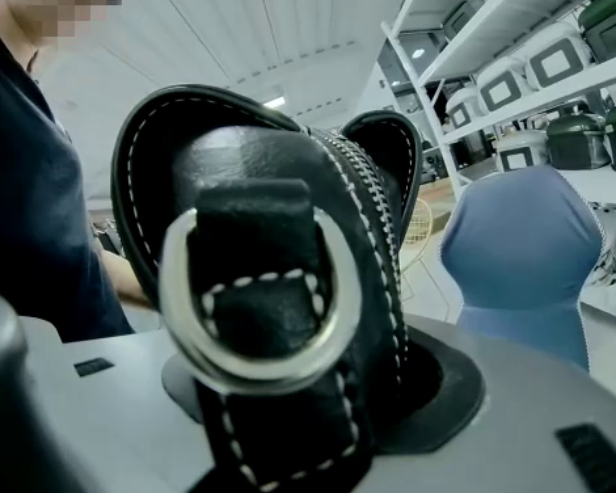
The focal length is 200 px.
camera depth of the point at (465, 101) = 30.9 inches
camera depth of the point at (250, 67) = 78.1 inches
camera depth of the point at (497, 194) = 16.2 inches
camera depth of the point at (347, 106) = 151.6 inches
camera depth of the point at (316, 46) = 75.2 inches
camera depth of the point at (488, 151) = 155.1 inches
